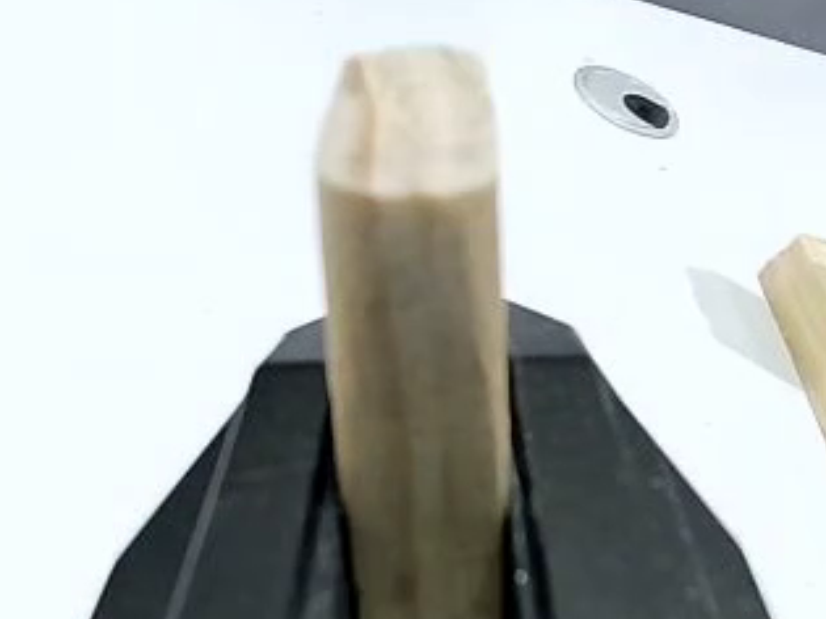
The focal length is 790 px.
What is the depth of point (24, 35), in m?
0.276
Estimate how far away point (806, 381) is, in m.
0.291
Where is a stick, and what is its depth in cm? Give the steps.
Pixel: (418, 321)
Endpoints: (339, 482), (506, 474)
Size in pixels = √((506 − 339)² + (482 − 474)²) = 167 px
Real size ≈ 1.3 cm
Depth = focal length × real size ÷ size in pixels = 790 × 1.3 ÷ 167 = 6.1 cm
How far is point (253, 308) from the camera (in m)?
0.227
